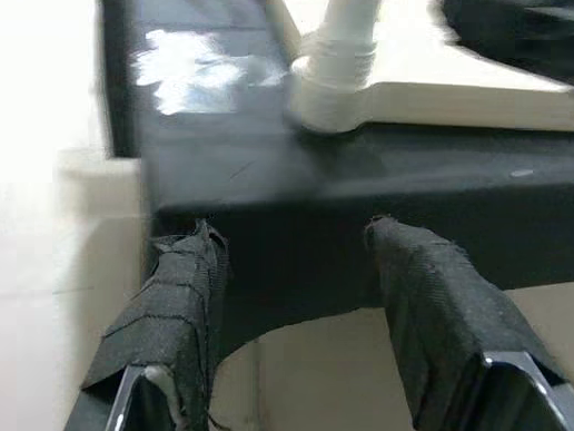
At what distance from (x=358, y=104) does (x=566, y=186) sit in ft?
0.452

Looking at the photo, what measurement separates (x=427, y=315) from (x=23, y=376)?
3.097 feet

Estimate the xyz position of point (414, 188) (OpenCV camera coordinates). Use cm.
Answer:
(7.1, -1.5, 25.3)

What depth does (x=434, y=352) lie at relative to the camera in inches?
2.84

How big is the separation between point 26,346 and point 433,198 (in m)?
0.883

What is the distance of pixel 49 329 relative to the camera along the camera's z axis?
2.925ft

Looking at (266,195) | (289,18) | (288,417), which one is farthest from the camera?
(288,417)

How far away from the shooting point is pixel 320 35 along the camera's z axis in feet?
0.881

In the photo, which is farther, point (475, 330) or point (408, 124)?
point (408, 124)

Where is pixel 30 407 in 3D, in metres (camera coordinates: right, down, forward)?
(-0.451, 0.337, 0.784)

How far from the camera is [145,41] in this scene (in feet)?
1.136

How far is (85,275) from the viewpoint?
0.998 meters

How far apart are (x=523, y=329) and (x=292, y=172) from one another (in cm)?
18.7

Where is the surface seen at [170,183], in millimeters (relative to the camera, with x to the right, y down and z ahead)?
(-58, -16, 223)

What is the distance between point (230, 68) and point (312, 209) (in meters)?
0.158

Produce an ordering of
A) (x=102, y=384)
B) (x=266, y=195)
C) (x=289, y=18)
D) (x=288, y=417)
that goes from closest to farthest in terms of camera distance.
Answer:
(x=102, y=384) → (x=266, y=195) → (x=289, y=18) → (x=288, y=417)

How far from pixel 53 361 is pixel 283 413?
44.4cm

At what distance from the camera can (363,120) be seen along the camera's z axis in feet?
0.958

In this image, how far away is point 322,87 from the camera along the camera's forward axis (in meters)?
0.273

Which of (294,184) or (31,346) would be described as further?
(31,346)

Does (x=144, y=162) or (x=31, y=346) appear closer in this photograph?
(x=144, y=162)

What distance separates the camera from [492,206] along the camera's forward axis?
0.878 ft

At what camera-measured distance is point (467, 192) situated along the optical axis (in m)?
0.259
